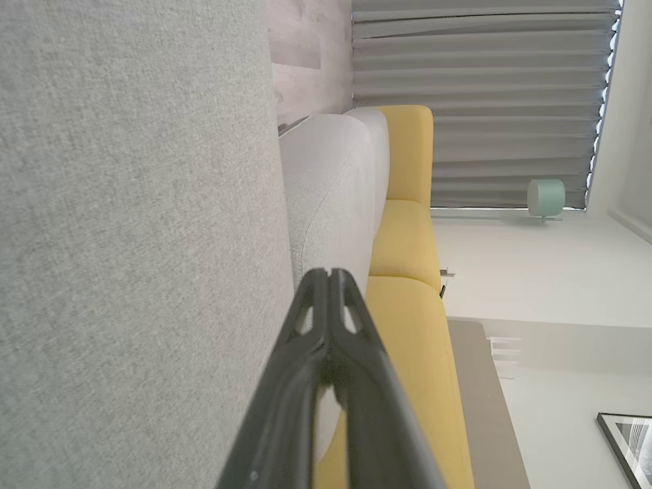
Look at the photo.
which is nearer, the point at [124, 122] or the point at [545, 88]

point at [124, 122]

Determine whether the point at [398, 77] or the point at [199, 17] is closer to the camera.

point at [199, 17]

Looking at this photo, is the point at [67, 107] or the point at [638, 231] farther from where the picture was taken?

point at [638, 231]

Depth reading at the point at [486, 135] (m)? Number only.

3.49

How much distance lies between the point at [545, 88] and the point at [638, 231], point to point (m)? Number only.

1.32

